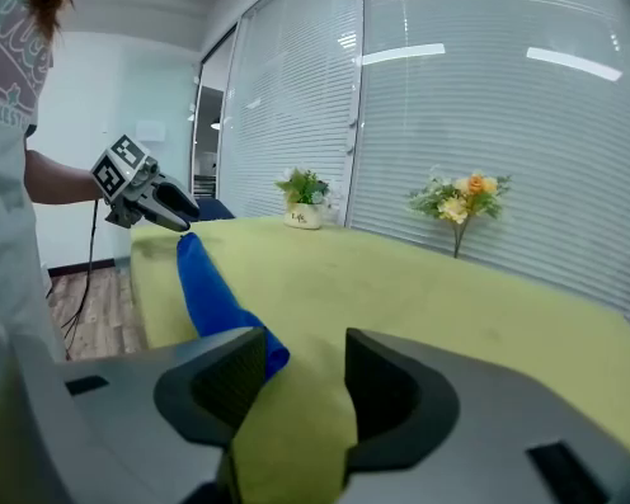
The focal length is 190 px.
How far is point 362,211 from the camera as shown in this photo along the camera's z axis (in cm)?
64.4

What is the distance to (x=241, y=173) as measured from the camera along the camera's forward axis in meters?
1.073

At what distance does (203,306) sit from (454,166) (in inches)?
24.52

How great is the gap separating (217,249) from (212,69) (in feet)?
8.143

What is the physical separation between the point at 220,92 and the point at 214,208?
1.989 meters

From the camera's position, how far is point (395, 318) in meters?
0.218

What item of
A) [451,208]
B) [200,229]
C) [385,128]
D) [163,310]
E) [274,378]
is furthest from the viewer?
[385,128]

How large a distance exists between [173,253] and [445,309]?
1.485 ft

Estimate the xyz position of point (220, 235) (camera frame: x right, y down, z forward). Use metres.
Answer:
(-0.230, -0.038, 0.432)

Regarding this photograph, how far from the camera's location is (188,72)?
4.238 ft

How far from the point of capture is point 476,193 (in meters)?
0.352

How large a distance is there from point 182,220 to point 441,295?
45.6cm

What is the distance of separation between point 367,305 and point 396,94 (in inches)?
25.04

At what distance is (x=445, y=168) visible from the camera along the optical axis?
17.64 inches

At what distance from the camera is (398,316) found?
22.1 cm

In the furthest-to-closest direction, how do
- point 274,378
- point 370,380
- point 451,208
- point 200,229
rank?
point 200,229, point 451,208, point 274,378, point 370,380

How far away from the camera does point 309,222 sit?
22.79 inches

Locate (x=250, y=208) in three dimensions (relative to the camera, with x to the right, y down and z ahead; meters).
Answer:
(-0.382, -0.255, 1.076)

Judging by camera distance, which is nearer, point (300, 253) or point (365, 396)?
point (365, 396)

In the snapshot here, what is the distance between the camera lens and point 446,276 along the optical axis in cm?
35.3

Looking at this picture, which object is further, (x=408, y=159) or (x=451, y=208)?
(x=408, y=159)

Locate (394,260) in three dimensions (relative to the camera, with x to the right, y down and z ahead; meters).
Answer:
(0.174, 0.021, 0.407)

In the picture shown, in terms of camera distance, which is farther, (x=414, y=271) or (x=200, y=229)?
(x=200, y=229)
